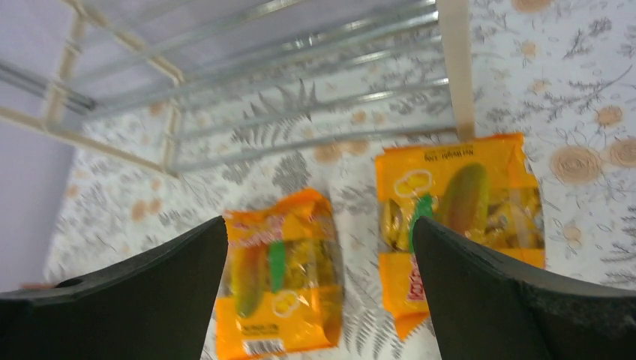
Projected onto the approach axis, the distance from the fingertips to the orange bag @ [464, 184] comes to 4 inches.
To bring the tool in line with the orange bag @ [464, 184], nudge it right.
